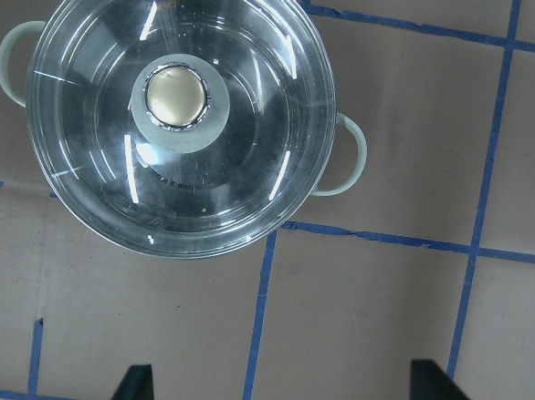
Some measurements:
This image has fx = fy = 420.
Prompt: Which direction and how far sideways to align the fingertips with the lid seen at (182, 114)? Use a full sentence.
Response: Measured sideways from the fingers, the position of the lid seen at (182, 114) is 55 mm left.

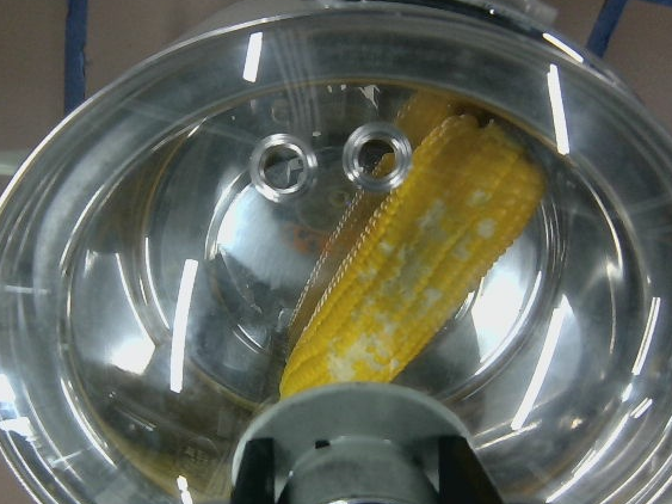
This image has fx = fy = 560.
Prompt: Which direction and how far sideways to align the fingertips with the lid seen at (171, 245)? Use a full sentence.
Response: Measured sideways from the fingers, the position of the lid seen at (171, 245) is 82 mm left.

